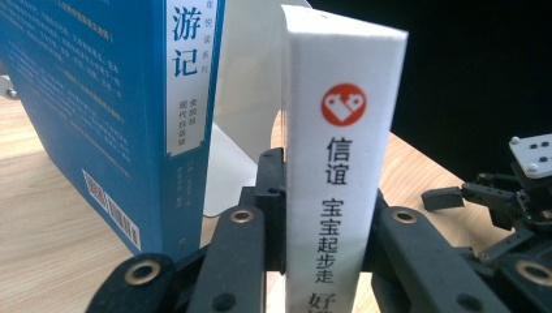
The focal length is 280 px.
Next: the white picture book at <339, 196> or the surface at <240, 161>, which is closer to the camera?
Options: the white picture book at <339, 196> | the surface at <240, 161>

the white picture book at <339, 196>

does the surface at <151, 25> sit closer to the lens than the surface at <189, 240> does
Options: No | Yes

Yes

What's the distance to the surface at <251, 13> from the camera position?
Options: 25.4 cm | 13.9 cm | 7.6 cm | 4.1 cm

25.4 cm

what is distance of the surface at <104, 180> to the camera
Options: 17.3 cm | 31.4 cm

17.3 cm

which is deeper the surface at <410, 108> or the surface at <483, 107>
Options: the surface at <483, 107> | the surface at <410, 108>

the surface at <410, 108>

How long would a straight line from the white picture book at <339, 196> to the surface at <251, 13> be?
Options: 13.9 cm | 4.8 cm | 8.2 cm | 23.8 cm

23.8 cm

dist the surface at <240, 161> to the surface at <104, 180>?
Options: 33.4 cm | 15.2 cm

15.2 cm

